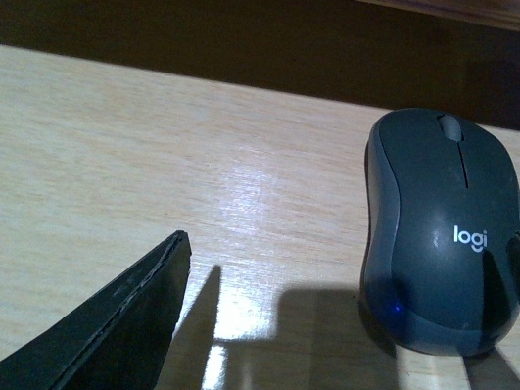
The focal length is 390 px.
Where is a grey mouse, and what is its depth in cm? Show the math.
Position in the image: (445, 203)
Edges: (439, 353), (447, 113)
Size in pixels = sqrt((447 - 439)**2 + (353 - 113)**2) = 240 px
Actual size ~ 8.7 cm
Depth = focal length * actual size / size in pixels = 390 * 8.7 / 240 = 14.1 cm
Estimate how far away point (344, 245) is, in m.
0.152
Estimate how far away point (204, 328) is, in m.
0.130
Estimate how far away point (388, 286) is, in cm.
12.3
